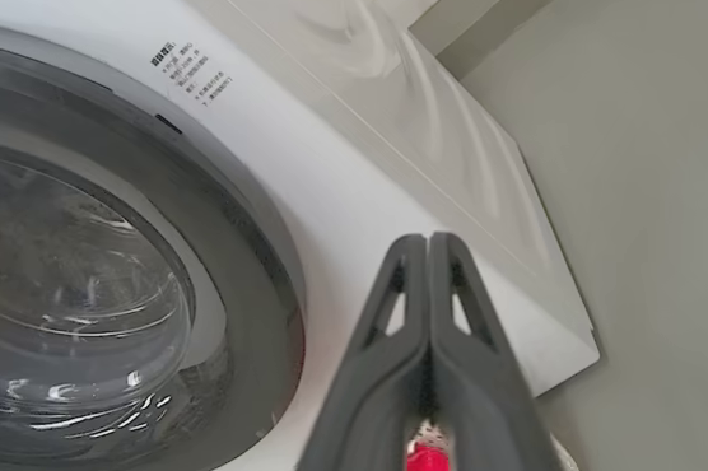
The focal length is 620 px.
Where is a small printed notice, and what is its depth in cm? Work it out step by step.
Pixel: (184, 60)
Edge pixels: (164, 45), (220, 95)
Size in pixels = √((220 − 164)² + (95 − 45)²) = 75 px
Actual size ≈ 4.8 cm
Distance from the camera = focal length × actual size / size in pixels = 620 × 4.8 / 75 = 39.7 cm
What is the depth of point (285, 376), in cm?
50.7
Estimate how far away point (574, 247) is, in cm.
72.5
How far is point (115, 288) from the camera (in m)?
0.556
